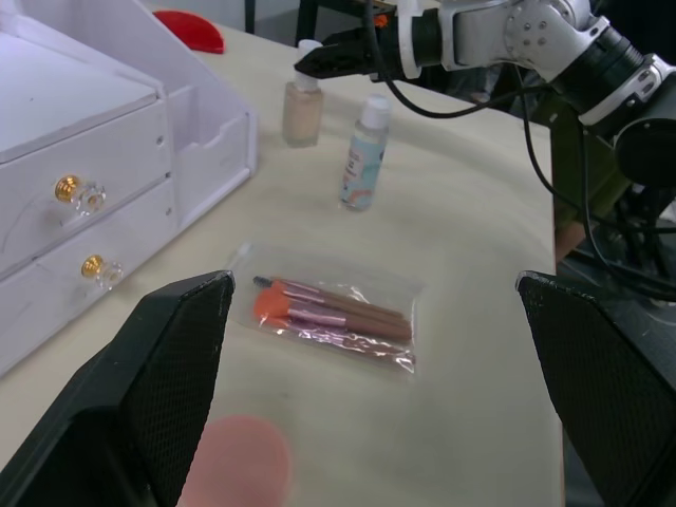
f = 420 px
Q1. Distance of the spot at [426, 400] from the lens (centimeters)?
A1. Approximately 27.0 cm

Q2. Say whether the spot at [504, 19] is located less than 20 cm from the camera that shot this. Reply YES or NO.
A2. NO

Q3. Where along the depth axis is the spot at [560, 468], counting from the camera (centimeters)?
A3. Approximately 25.2 cm

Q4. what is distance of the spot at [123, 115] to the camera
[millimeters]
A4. Approximately 238 mm

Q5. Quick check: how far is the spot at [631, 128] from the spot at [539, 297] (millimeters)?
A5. Approximately 297 mm

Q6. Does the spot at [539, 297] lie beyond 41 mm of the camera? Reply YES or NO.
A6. YES

